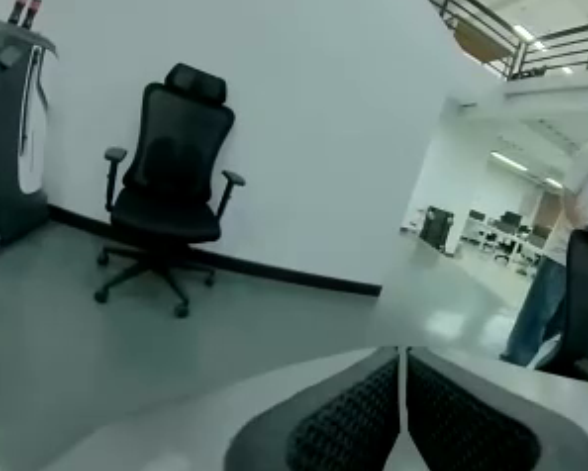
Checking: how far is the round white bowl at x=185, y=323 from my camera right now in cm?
No round white bowl in view, so I can't say.
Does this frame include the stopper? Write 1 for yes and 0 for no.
0
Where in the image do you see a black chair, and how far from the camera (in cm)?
x=171, y=196, 176cm
